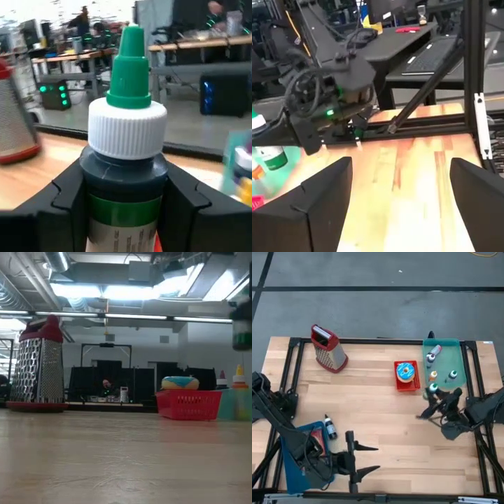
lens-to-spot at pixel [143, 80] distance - 74 millimeters.
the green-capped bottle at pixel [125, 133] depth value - 72 millimeters.
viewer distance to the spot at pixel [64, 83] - 3585 millimeters.
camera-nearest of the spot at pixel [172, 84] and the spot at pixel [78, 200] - The spot at pixel [78, 200].
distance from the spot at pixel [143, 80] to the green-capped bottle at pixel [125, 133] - 18 millimeters.
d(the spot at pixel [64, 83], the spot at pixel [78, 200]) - 3720 millimeters.
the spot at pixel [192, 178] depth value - 80 millimeters.
